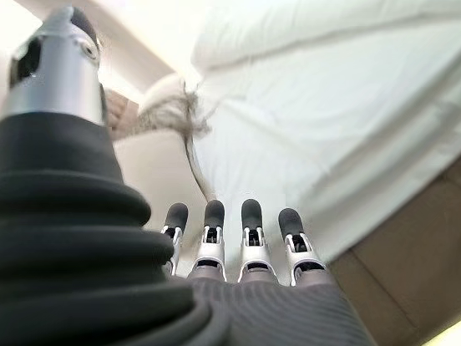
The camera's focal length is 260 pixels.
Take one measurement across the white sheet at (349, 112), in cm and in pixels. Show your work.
True span ≈ 42.7 cm
Endpoints: (330, 43), (380, 222)
Apparent span = √((380 - 330)² + (222 - 43)²) = 186 px
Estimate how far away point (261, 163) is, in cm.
60.4
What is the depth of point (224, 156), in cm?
74.5
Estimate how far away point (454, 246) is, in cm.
42.7
